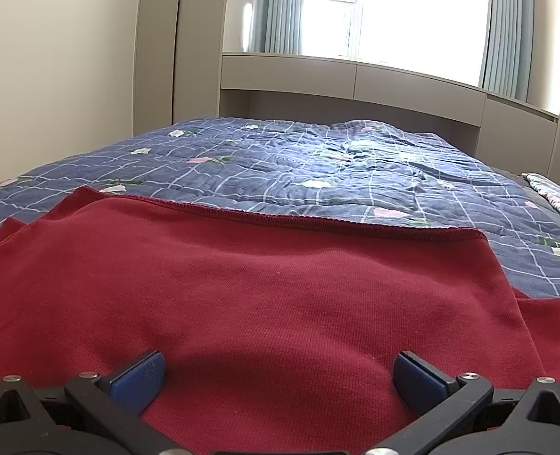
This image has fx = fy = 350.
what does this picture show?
a gripper's view of a red cloth item on a bed with a blue patterned quilt, with a bright window behind it.

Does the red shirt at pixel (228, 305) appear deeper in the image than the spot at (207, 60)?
no

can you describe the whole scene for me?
a piece of red fabric, which looks like a garment, lies in front of the gripper on a bed with a blue quilt patterned with white lines and flowers. behind the bed there's a beige headboard with shelf space, and a bright window with blue-ish curtains. the gripper's dark fingers show along the bottom edge.

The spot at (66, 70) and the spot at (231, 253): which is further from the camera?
the spot at (66, 70)

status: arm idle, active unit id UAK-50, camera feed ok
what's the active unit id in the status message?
UAK-50

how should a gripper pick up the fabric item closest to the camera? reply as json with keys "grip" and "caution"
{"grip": "pinch a fold or the top edge of the cloth and lift slowly", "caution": "it's soft and may drape or slip, so avoid catching the bedding along with it"}

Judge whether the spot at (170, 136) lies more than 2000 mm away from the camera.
no

